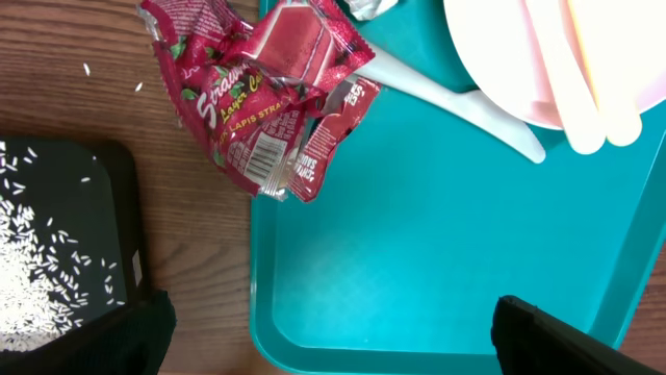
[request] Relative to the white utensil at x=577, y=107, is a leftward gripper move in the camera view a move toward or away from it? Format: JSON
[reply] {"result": "away from"}
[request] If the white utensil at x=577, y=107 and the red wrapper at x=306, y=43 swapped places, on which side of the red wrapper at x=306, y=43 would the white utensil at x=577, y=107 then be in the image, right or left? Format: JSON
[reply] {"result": "left"}
